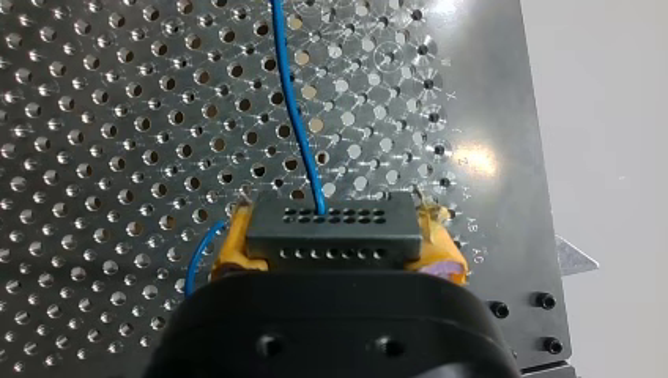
Verify: the spot at pixel (369, 19) has smaller depth from the camera than the connector at (331, 226). (yes/no) no
Verify: the spot at pixel (339, 65) has smaller depth from the camera than the spot at pixel (558, 241). (yes/no) yes
Estimate depth: the spot at pixel (141, 252). That's 30.6 centimetres.
Can you tell how far the spot at pixel (174, 293) is from the camera? Around 30.9 centimetres.
How distant is the connector at (331, 226) from the spot at pixel (174, 293)? I'd say 22.3 centimetres.
How far apart are the spot at pixel (558, 241) and the spot at pixel (369, 19) in real space, point to point? About 20.4 centimetres.
Please compute the straight-line distance between the spot at pixel (7, 233) and the spot at pixel (339, 65). I'd say 23.6 centimetres.
Depth of the spot at pixel (7, 233) from the viewer? 30.3 centimetres or so.
